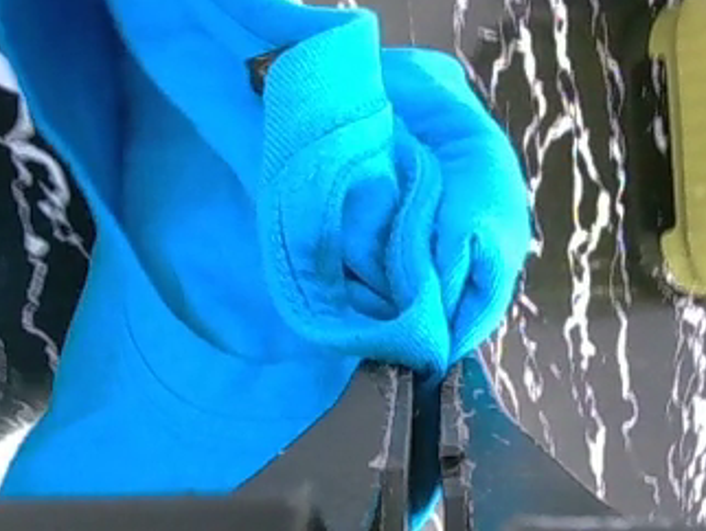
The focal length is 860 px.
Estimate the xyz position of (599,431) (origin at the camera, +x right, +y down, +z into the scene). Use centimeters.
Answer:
(16.3, 10.9, 55.4)

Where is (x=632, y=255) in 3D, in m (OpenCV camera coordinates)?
(0.195, -0.007, 0.579)

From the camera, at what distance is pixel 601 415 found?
555mm

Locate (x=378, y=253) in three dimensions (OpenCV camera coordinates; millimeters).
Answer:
(4, -2, 137)

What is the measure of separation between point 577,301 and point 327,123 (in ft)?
1.442

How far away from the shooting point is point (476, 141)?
14.8cm

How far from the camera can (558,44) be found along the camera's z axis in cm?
54.0

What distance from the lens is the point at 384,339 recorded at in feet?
0.416

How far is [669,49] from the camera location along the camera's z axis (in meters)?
0.591

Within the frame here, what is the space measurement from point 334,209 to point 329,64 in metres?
0.024

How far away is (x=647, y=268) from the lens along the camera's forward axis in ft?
1.930

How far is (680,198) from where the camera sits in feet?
1.906

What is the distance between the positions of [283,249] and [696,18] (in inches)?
20.87

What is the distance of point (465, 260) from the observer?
5.37 inches

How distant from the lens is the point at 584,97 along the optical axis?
0.554 metres
